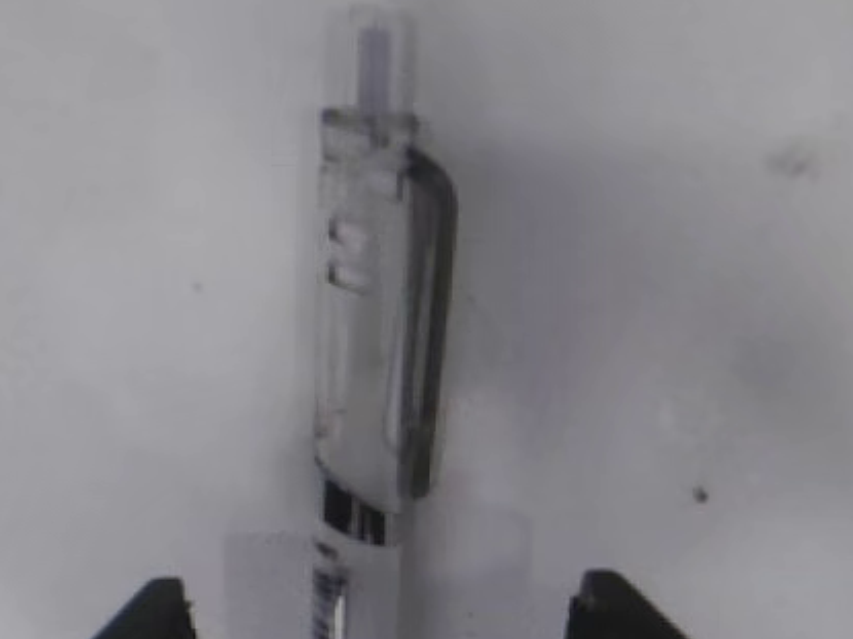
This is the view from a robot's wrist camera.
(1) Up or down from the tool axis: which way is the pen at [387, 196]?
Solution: In gripper coordinates, pointing straight at the pen at [387, 196] requires the gripper to move up.
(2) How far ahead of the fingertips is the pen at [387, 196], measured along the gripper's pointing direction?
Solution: For the fingertips to be even with the pen at [387, 196], the arm must advance 0.4 inches.
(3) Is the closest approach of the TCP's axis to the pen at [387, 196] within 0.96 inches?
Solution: No
